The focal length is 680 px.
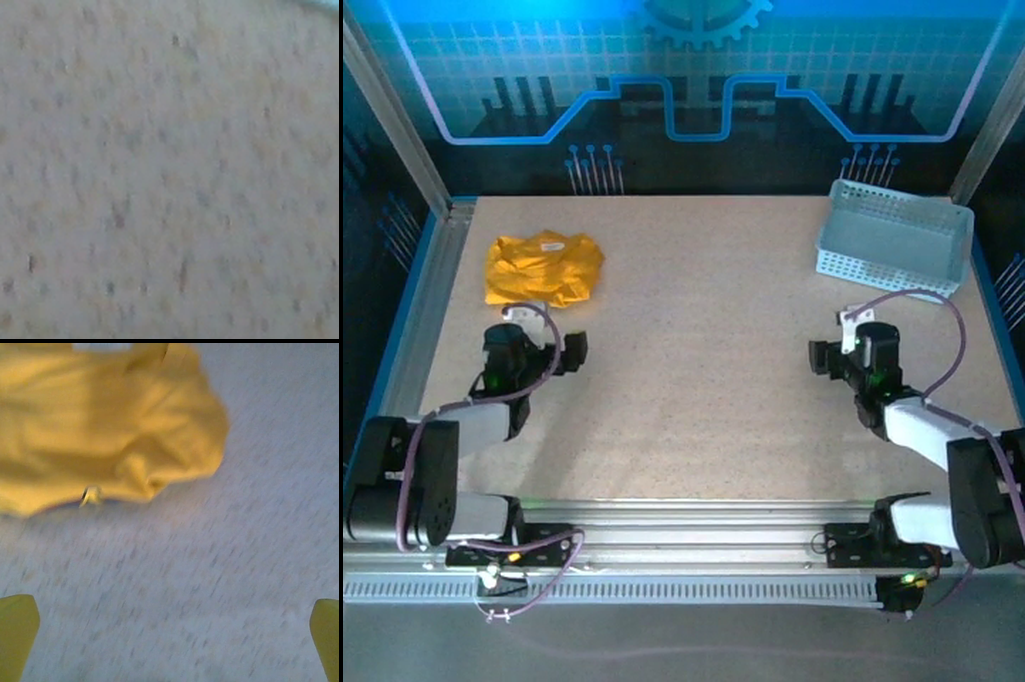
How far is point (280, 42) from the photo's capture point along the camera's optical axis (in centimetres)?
23.9

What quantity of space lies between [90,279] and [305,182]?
0.072m

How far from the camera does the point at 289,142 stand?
216 mm

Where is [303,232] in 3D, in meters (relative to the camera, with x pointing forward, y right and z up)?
(0.199, 0.037, -0.018)

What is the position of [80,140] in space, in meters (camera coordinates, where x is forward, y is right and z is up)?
(0.201, -0.027, 0.008)

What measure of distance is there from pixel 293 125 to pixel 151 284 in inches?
2.87

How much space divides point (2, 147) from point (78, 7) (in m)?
0.063

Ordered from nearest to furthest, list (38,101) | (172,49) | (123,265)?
(123,265) < (38,101) < (172,49)

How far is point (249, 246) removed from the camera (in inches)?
7.60

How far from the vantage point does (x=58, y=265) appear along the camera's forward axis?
0.178m

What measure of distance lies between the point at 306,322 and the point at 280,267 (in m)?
0.016

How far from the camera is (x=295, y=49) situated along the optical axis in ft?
0.783

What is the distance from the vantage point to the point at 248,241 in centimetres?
19.4

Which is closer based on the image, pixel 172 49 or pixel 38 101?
pixel 38 101

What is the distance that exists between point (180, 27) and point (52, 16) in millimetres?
43

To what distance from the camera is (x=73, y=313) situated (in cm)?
17.1

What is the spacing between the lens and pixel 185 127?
21.2 centimetres

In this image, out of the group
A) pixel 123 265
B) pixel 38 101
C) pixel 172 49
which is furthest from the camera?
pixel 172 49

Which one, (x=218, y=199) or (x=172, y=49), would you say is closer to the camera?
(x=218, y=199)

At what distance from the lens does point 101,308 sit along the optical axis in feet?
0.570

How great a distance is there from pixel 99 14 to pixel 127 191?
7.0 cm

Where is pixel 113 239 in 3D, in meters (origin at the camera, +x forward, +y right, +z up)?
(0.185, -0.016, -0.019)
